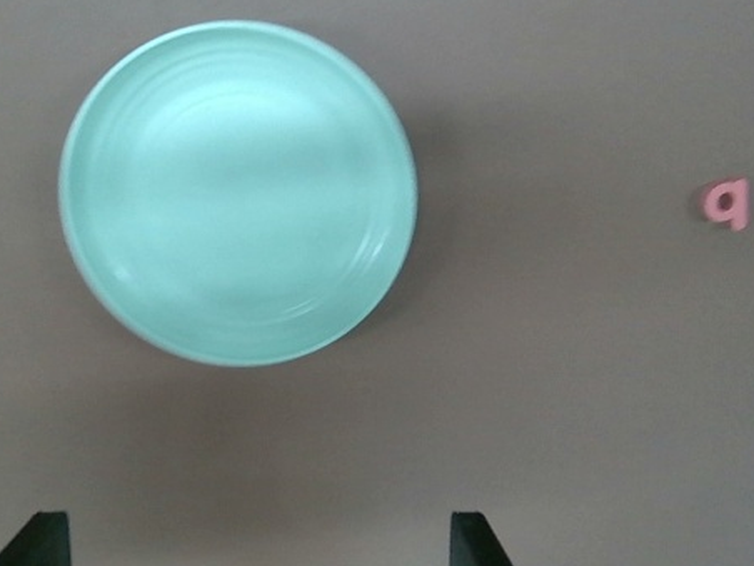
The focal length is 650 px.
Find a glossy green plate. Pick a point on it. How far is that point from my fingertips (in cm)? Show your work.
Where the fingertips would meet: pixel (261, 525), depth: about 16.4 cm
Glossy green plate: pixel (239, 172), depth: about 37.4 cm
Forward = object depth - fingertip depth = 37.4 - 16.4 = 21.0 cm
Right of the fingertips: about -2.6 cm
Down from the fingertips: about -12.5 cm
Distance = sqrt(forward^2 + right^2 + down^2) = sqrt(21.0^2 + (-2.6)^2 + (-12.5)^2) = 24.6 cm
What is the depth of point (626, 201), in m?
0.39
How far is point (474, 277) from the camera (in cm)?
40.6
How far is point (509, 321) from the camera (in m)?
0.42
